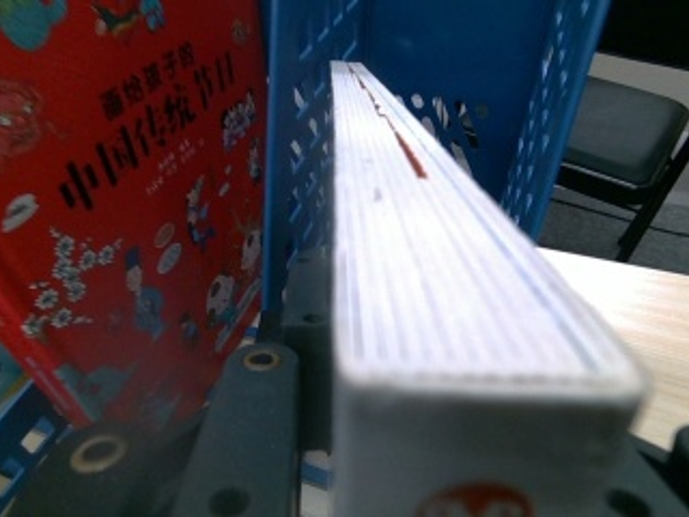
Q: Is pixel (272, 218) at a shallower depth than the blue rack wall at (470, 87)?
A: yes
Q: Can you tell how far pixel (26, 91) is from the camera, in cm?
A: approximately 12.4 cm
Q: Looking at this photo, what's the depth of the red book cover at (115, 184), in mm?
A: approximately 163 mm
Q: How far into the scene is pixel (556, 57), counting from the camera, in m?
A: approximately 0.161 m
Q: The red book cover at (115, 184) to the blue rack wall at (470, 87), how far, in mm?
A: approximately 171 mm
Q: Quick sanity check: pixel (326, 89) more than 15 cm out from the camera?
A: yes
